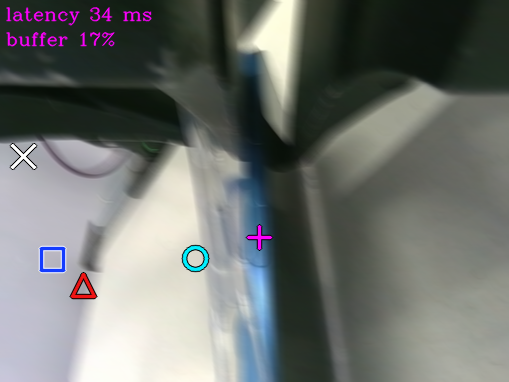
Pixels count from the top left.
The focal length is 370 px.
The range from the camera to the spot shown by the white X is 689 mm.
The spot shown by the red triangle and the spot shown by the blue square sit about 67 mm from each other.
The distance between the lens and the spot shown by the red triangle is 606 mm.
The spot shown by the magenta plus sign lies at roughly 107 mm from the camera.
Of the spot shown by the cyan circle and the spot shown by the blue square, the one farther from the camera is the spot shown by the blue square.
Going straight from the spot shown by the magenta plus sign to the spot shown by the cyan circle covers 176 mm.
